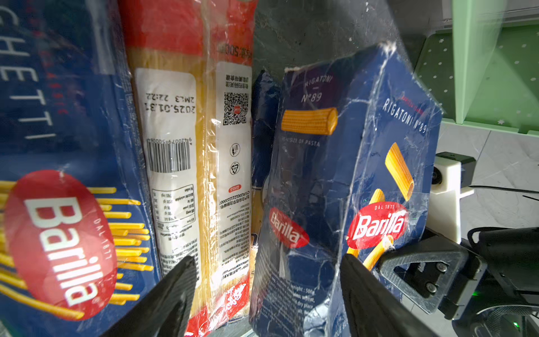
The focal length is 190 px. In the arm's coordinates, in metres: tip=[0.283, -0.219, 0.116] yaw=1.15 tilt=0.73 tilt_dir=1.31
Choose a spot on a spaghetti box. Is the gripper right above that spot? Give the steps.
Spaghetti box: pixel (360, 117)
Where the gripper would land: (203, 203)
Gap right in the image ≈ 0.048 m
Gap up in the image ≈ 0.066 m
Image right, in the arm's axes = (cos(yaw), sin(yaw)) = (cos(1.15), sin(1.15)) = (0.408, 0.913)
Image up, in the arm's axes = (-sin(yaw), cos(yaw)) = (-0.913, 0.408)
Move = gap right · image right + gap up · image up = 0.048 · (0.408, 0.913) + 0.066 · (-0.913, 0.408) = (-0.041, 0.071) m
New position = tip + move = (0.283, -0.219) + (-0.041, 0.071) = (0.242, -0.148) m
Length of the move = √((-0.041)² + 0.071²) = 0.082 m
Lined up (within 0.02 m)? 0.082 ≥ 0.02, so no
